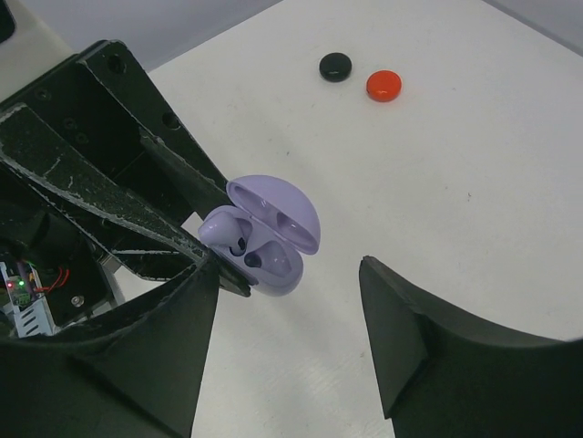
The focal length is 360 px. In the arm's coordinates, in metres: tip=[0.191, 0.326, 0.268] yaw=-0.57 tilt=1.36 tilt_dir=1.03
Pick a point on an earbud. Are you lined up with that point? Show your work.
Earbud: at (221, 230)
Spot straight below the gripper: (289, 264)
Offset right in the picture ~ -0.026 m
Offset up in the picture ~ 0.011 m
Picture right, in the arm's axes = (cos(yaw), sin(yaw)) = (cos(-0.57), sin(-0.57)) = (0.842, -0.540)
Picture up, in the arm's axes = (-sin(yaw), cos(yaw)) = (0.540, 0.842)
Move = offset right * picture right + offset up * picture up = -0.026 * (0.842, -0.540) + 0.011 * (0.540, 0.842) = (-0.016, 0.023) m
New position = tip + move = (0.191, 0.326) + (-0.016, 0.023) = (0.175, 0.349) m
Length of the move = sqrt((-0.016)**2 + 0.023**2) = 0.028 m
Lined up (within 0.02 m)? 0.028 >= 0.02, so no
